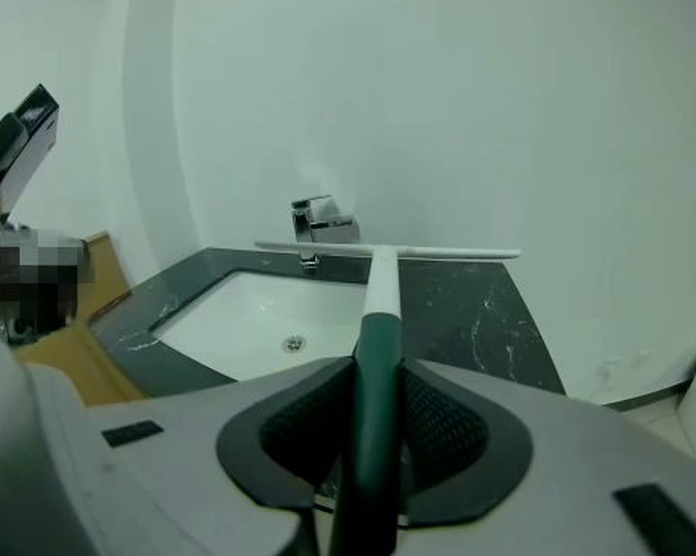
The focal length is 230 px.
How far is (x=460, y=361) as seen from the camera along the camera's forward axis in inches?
11.33

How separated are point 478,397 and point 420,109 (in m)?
0.530

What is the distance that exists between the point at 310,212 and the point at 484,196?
416 mm

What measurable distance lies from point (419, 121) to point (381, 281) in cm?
44.8

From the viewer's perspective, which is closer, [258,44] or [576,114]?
[576,114]

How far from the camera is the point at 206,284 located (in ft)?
1.926

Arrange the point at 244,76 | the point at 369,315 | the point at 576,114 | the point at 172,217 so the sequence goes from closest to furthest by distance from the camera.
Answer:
the point at 369,315
the point at 576,114
the point at 244,76
the point at 172,217

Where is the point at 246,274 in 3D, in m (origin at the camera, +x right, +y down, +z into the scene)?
(-0.292, -0.004, 0.649)

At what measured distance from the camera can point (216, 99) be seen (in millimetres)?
537

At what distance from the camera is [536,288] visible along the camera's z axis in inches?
19.11

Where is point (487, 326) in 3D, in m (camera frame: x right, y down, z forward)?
(0.222, 0.085, 0.330)

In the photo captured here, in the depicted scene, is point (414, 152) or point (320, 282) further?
point (320, 282)

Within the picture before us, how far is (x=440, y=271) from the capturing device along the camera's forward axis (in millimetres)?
500

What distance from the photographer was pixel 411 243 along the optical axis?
55.4 cm

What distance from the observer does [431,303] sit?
0.408 meters

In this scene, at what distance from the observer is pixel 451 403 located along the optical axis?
68mm

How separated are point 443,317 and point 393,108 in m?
0.448

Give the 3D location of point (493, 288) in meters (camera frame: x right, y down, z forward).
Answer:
(0.291, 0.029, 0.409)

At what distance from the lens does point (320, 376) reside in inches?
3.63

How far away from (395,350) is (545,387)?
0.266 metres

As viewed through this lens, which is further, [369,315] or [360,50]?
[360,50]

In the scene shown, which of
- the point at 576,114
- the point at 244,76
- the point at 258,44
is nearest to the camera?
the point at 576,114
